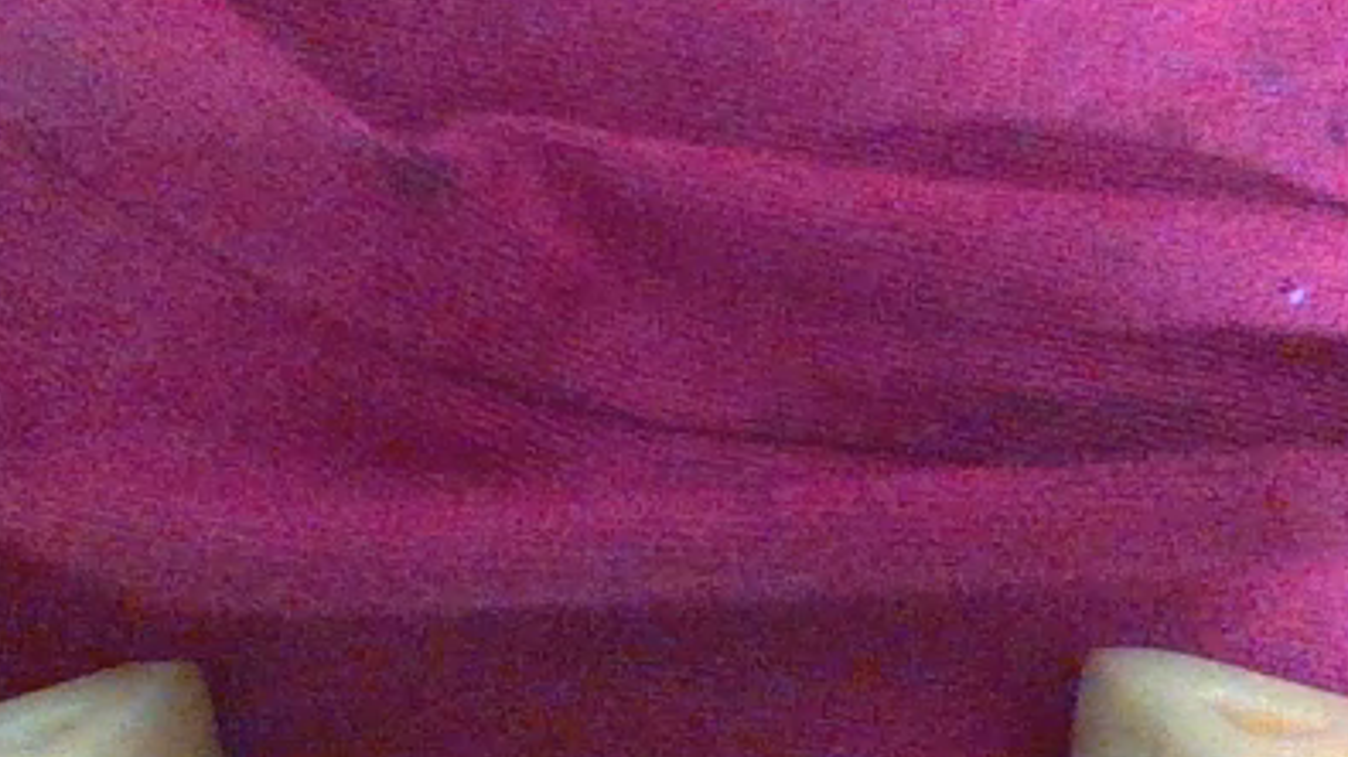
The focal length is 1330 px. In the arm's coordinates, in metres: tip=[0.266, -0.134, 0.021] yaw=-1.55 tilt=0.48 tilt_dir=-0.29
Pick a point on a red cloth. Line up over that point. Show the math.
Red cloth: at (633, 107)
Spot straight below the gripper: (635, 696)
Gap right in the image ≈ 0.001 m
Gap up in the image ≈ 0.044 m
Image right, in the arm's axes = (cos(yaw), sin(yaw)) = (cos(-1.55), sin(-1.55)) = (0.021, -1.000)
Image up, in the arm's axes = (-sin(yaw), cos(yaw)) = (1.000, 0.021)
Move = gap right * image right + gap up * image up = 0.001 * (0.021, -1.000) + 0.044 * (1.000, 0.021) = (0.044, 0.000) m
Target = tip + move = (0.266, -0.134) + (0.044, 0.000) = (0.310, -0.134) m
Distance to move = sqrt(0.044^2 + 0.000^2) = 0.044 m
Lined up to begin with (within 0.02 m)? 0.044 >= 0.02, so no
